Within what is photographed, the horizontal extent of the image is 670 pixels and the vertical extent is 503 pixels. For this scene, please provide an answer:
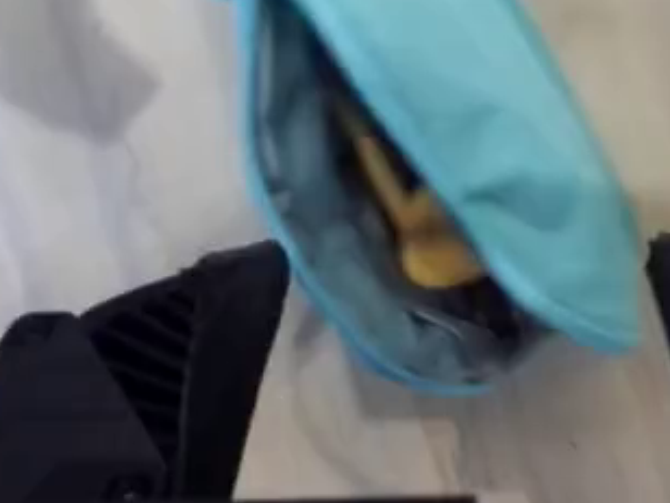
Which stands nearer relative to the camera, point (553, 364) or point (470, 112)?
point (470, 112)

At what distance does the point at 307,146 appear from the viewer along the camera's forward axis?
274 mm

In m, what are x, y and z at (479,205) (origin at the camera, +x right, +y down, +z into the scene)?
(0.047, -0.015, 0.255)

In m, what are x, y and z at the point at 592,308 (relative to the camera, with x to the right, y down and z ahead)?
(0.088, 0.020, 0.265)

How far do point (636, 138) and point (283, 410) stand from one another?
0.631 ft

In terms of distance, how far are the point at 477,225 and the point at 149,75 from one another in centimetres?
18.1

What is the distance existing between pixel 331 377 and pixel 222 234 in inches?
3.11

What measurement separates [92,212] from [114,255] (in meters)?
0.02

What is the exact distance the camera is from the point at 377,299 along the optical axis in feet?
0.92

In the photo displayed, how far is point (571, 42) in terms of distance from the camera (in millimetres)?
312

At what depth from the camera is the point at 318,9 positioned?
24.9cm

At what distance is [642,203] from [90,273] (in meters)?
0.25

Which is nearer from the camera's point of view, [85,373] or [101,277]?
[85,373]

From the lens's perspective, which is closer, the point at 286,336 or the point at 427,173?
the point at 427,173

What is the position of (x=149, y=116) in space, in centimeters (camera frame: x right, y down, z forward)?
(-8.1, -6.0, 36.6)

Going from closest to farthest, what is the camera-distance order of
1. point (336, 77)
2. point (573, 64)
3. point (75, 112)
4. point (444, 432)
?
point (336, 77) → point (573, 64) → point (444, 432) → point (75, 112)

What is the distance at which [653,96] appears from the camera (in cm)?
30.6

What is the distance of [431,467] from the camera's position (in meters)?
0.35

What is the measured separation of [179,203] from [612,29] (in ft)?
0.66

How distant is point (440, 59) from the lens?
259 mm

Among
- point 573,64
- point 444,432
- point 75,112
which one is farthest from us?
point 75,112

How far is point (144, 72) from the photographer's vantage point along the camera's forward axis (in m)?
0.36

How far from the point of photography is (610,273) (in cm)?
27.1
